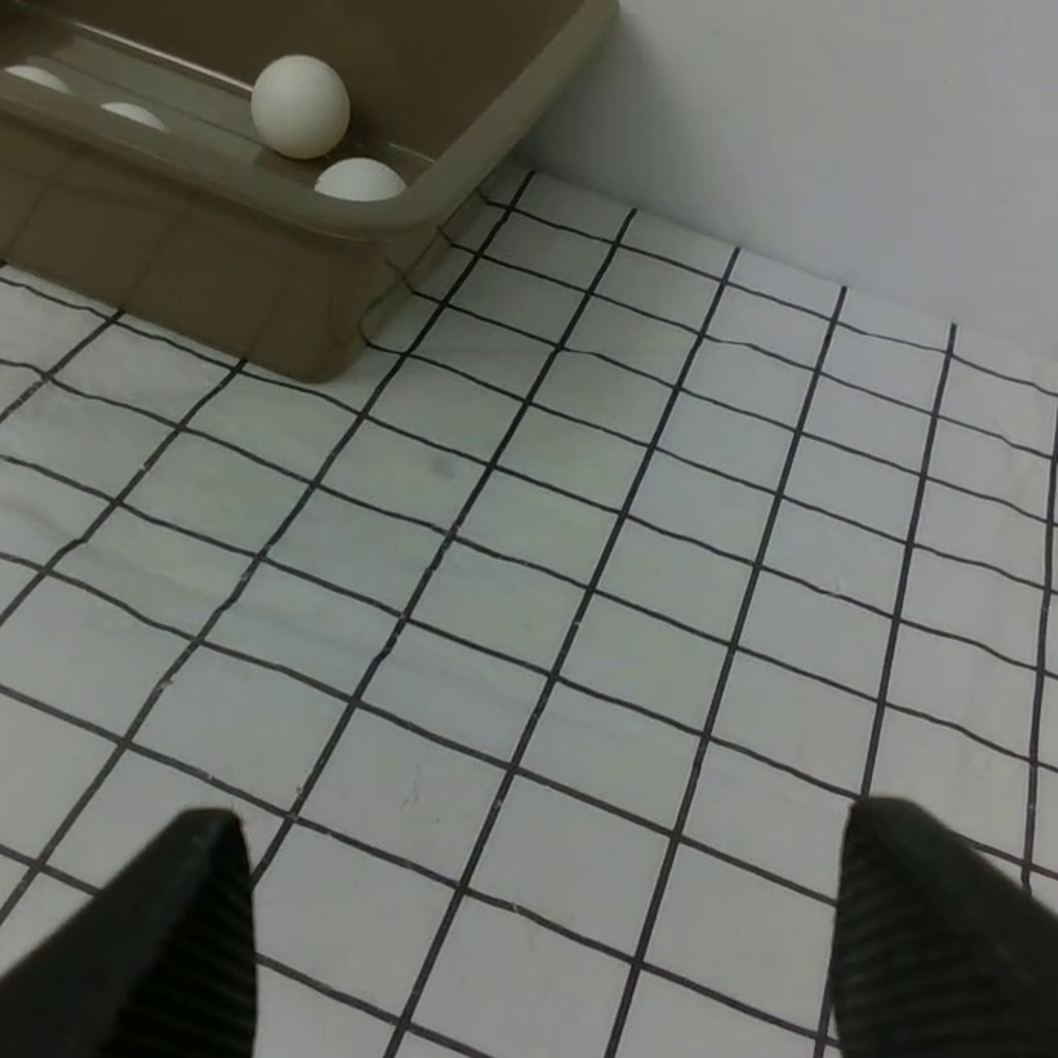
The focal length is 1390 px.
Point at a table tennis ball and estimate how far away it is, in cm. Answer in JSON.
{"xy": [299, 102], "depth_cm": 56.4}
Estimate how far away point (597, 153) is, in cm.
60.5
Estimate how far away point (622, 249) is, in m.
0.586
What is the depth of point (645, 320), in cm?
55.4
